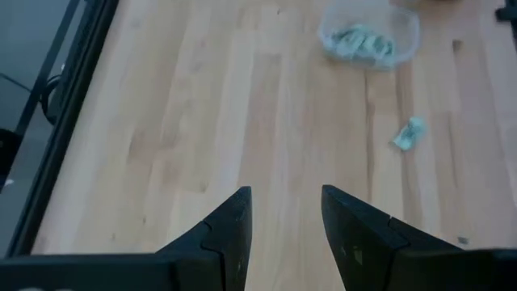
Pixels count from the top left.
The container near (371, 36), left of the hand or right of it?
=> right
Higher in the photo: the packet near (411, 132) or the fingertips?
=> the packet near (411, 132)
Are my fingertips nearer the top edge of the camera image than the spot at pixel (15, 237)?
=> yes
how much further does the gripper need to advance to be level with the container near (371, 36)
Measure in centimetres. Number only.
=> 36
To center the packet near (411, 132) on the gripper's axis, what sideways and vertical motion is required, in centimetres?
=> right: 21; down: 5
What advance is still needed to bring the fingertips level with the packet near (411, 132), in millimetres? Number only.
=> 267
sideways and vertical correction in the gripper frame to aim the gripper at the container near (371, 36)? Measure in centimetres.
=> right: 17; up: 8
